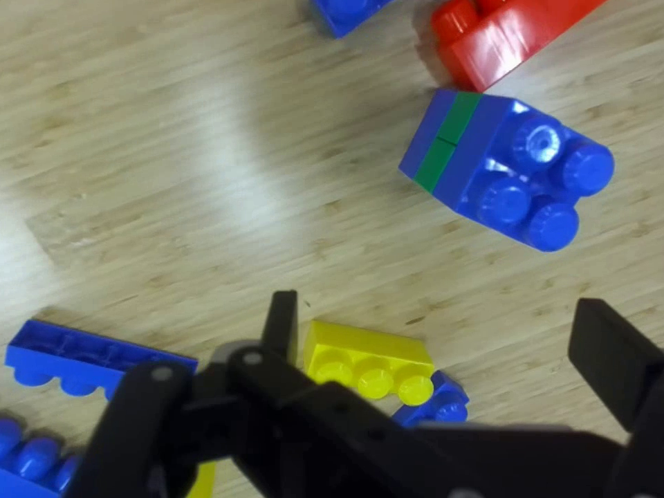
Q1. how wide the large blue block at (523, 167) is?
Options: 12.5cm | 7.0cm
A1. 7.0cm

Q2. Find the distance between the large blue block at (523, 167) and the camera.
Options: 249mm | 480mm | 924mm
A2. 249mm

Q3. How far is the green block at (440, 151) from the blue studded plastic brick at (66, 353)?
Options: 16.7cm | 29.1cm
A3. 29.1cm

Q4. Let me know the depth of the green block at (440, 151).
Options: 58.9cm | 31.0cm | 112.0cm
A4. 31.0cm

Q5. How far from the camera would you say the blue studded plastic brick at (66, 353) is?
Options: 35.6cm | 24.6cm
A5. 35.6cm

